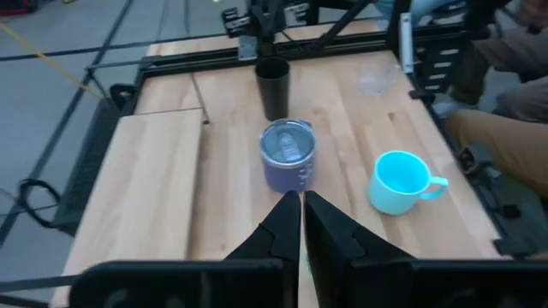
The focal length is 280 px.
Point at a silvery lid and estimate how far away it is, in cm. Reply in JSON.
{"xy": [288, 140], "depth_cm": 49.1}
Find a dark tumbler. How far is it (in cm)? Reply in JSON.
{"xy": [272, 67], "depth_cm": 59.6}
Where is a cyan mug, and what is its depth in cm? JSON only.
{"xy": [402, 180], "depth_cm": 51.0}
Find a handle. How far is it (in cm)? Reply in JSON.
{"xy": [437, 180], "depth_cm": 44.7}
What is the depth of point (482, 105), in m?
1.60
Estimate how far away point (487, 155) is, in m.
0.50
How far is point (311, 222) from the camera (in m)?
0.09
